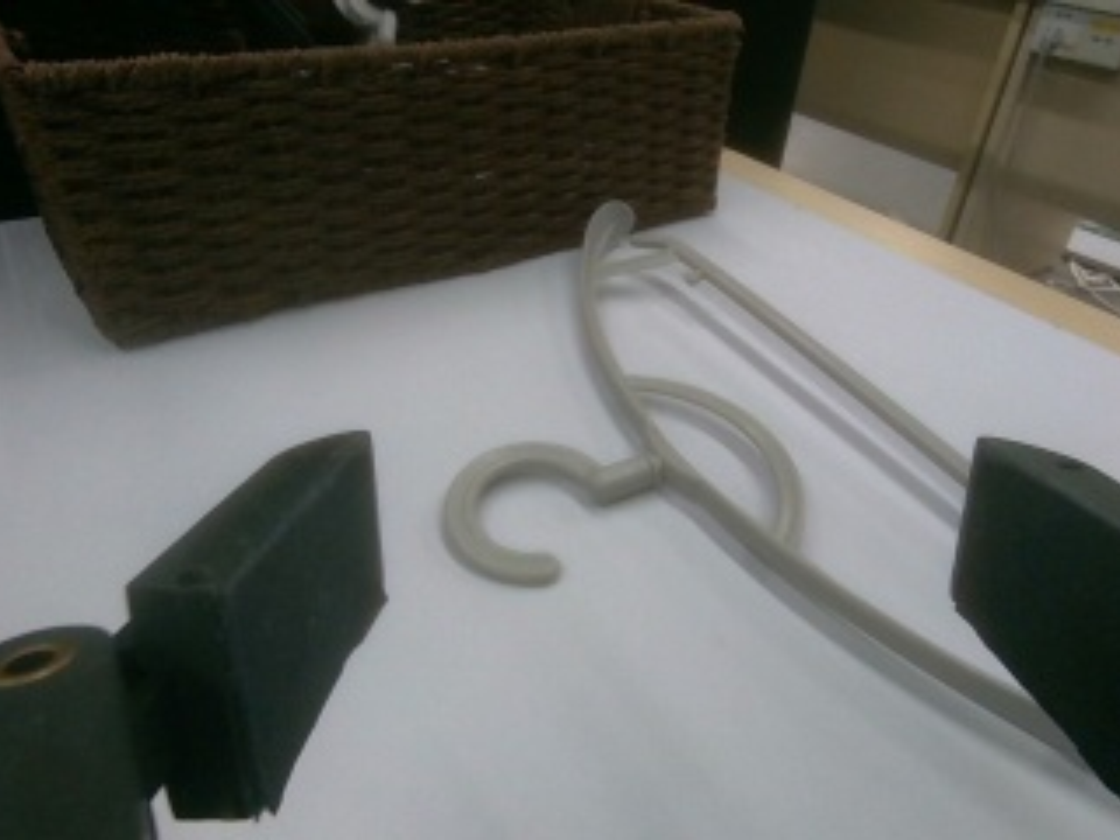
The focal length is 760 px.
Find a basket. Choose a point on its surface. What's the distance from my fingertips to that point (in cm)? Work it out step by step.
Where the fingertips would meet: at (657, 464), depth ~ 11.2 cm
Basket: at (267, 180), depth ~ 35.3 cm
Forward = object depth - fingertip depth = 35.3 - 11.2 = 24.1 cm
Right of the fingertips ~ -16.2 cm
Down from the fingertips ~ -11.8 cm
Straight-line distance = sqrt(forward**2 + right**2 + down**2) = sqrt(24.1**2 + (-16.2)**2 + (-11.8)**2) = 31.3 cm
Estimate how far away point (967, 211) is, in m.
1.785
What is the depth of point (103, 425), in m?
0.311
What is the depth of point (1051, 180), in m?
1.600
